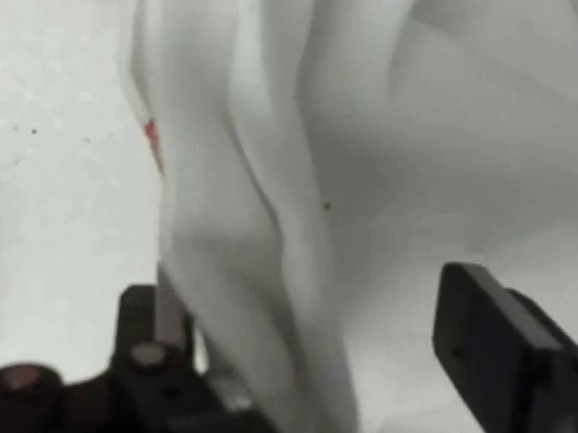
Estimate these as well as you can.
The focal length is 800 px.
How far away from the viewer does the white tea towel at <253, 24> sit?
roughly 5.6 inches

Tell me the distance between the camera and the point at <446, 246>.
roughly 9.8 inches

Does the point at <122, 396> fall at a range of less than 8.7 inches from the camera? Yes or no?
yes

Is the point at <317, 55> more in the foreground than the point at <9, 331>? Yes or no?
yes

